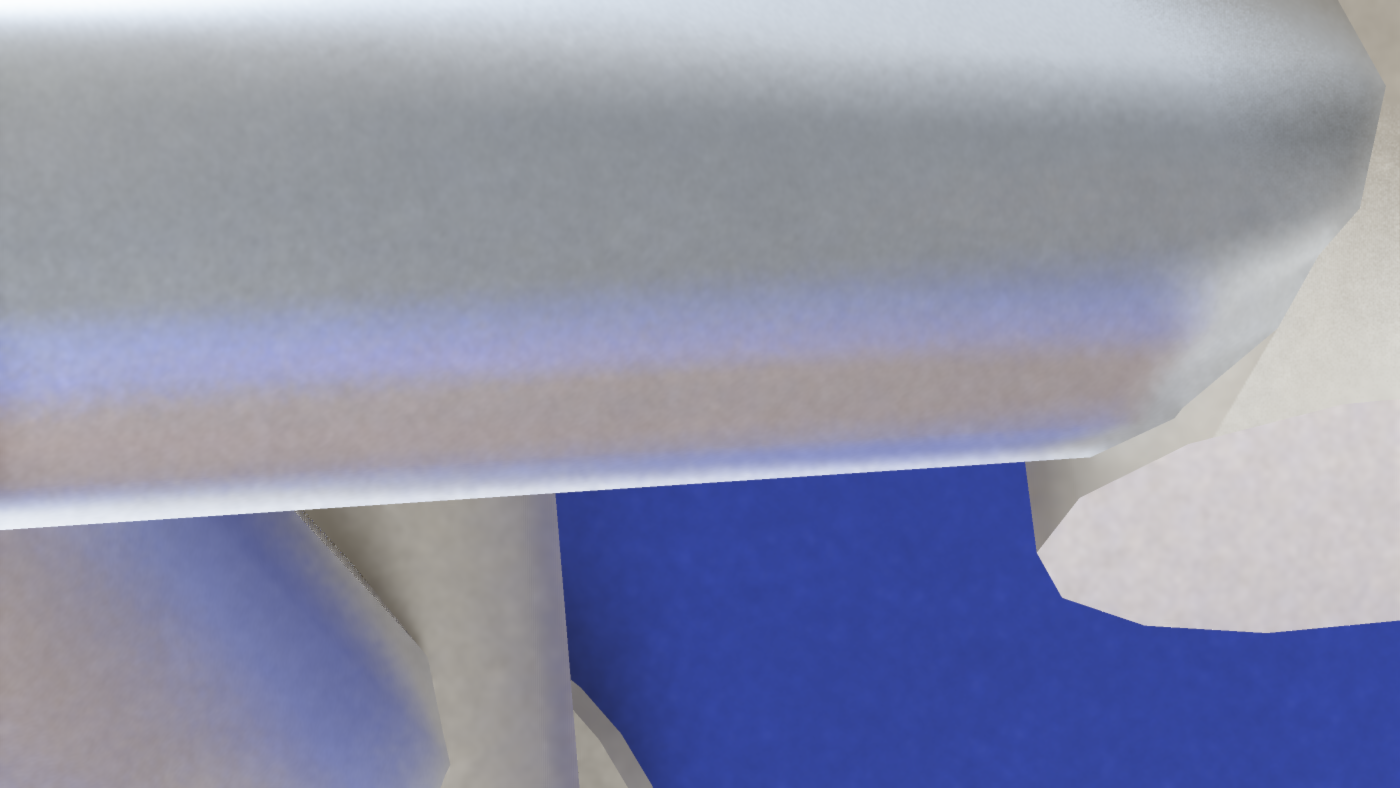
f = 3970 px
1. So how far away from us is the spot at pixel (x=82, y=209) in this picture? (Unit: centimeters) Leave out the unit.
36.1
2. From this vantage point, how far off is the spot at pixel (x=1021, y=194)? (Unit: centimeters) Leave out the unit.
44.5
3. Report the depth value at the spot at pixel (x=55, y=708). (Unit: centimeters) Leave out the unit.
42.6
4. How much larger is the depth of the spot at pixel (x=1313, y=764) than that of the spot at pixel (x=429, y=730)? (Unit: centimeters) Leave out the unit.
14.1
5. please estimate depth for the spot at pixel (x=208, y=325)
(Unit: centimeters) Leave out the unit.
37.5
